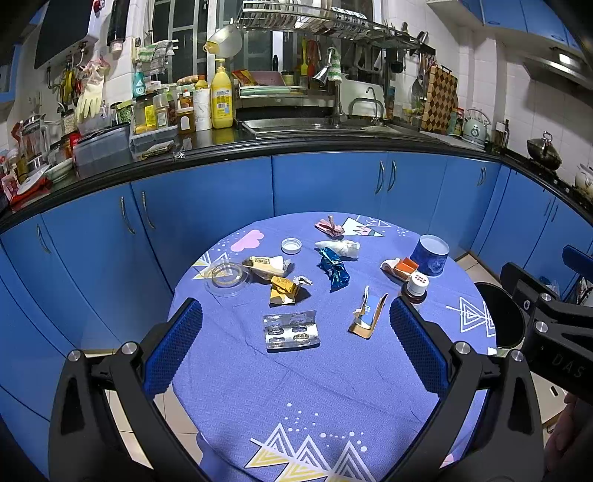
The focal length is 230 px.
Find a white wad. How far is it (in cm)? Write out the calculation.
Location: (339, 247)
Endpoints: (315, 242), (359, 251)
Size in the image = sqrt((359 - 315)**2 + (251 - 242)**2) = 45 px
Physical size ~ 8.8 cm
Depth = focal length * physical size / size in the image = 230 * 8.8 / 45 = 45.0 cm
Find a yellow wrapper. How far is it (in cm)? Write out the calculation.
Location: (284, 290)
Endpoints: (290, 280), (290, 303)
Size in the image = 303 - 280 = 23 px
Physical size ~ 3.7 cm
Depth = focal length * physical size / size in the image = 230 * 3.7 / 23 = 37.0 cm
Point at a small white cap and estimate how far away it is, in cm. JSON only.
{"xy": [291, 245], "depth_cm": 46.5}
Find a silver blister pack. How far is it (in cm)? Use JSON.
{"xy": [291, 331], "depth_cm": 30.6}
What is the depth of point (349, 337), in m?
0.30
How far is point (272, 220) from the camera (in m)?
0.56
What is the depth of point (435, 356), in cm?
6.4
